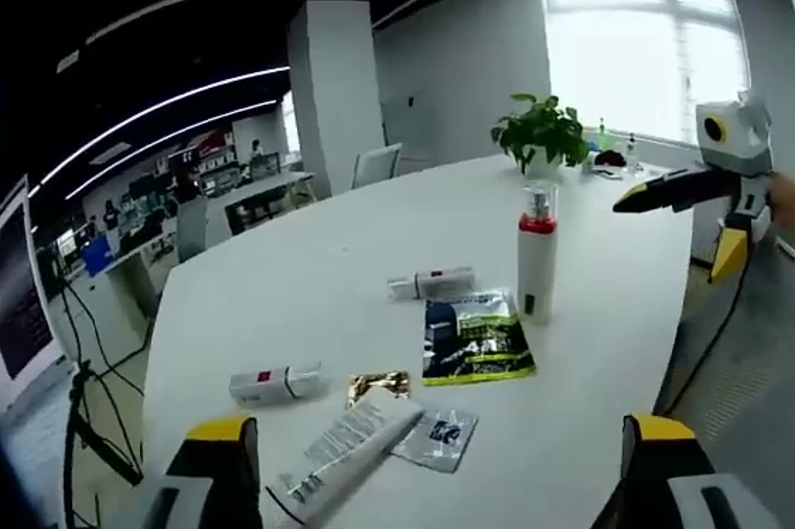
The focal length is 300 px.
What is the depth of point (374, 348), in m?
0.347
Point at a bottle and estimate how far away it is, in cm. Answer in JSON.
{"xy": [536, 265], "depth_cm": 30.9}
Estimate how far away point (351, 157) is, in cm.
273.7
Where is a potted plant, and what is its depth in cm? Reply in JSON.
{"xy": [542, 137], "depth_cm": 92.3}
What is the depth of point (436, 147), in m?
3.195
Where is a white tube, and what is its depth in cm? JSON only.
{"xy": [375, 423], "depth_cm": 23.6}
